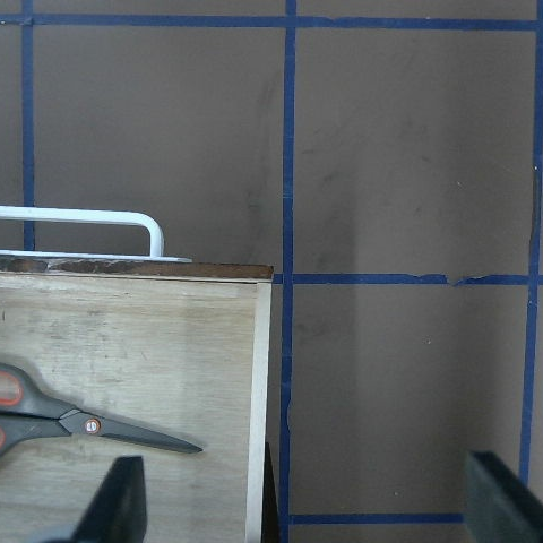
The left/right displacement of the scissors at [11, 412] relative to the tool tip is 7.6 in to the left.
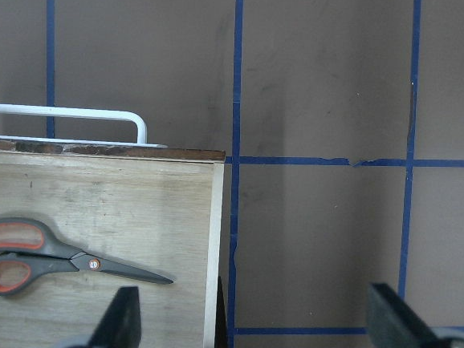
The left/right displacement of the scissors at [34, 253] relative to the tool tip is 7.9 in to the left.
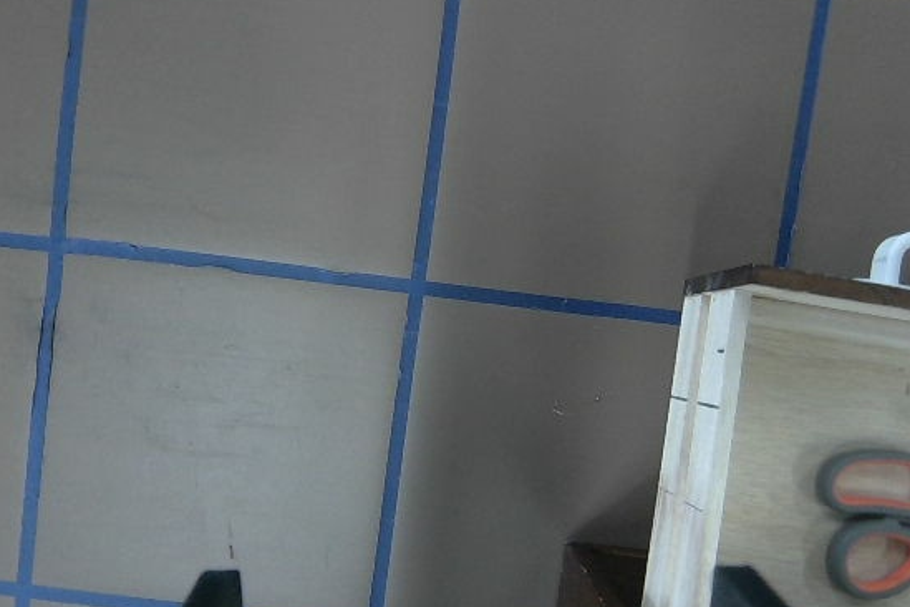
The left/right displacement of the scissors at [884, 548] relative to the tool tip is 9.3 in to the right.
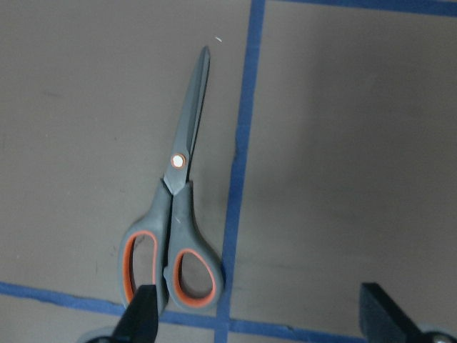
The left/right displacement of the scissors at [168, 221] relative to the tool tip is 2.3 in to the left.
